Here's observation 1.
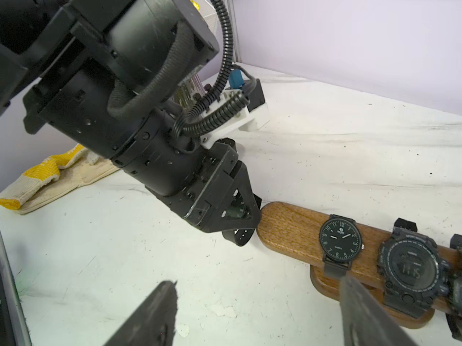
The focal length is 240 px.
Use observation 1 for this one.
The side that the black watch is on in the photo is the right.
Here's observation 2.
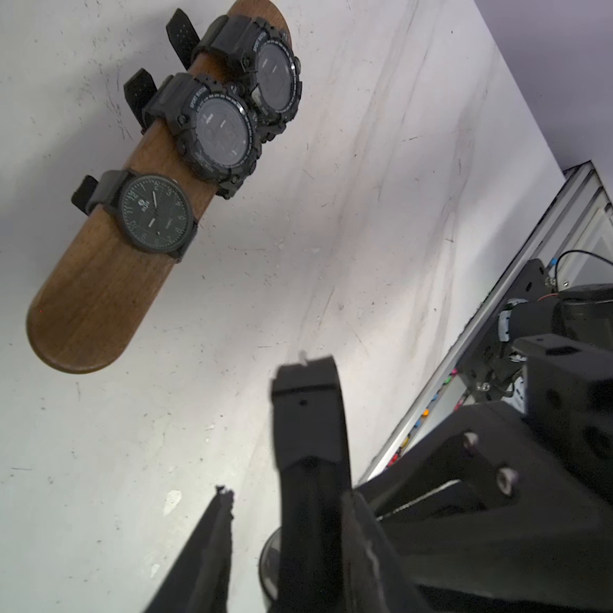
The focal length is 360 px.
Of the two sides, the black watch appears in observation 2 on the left.
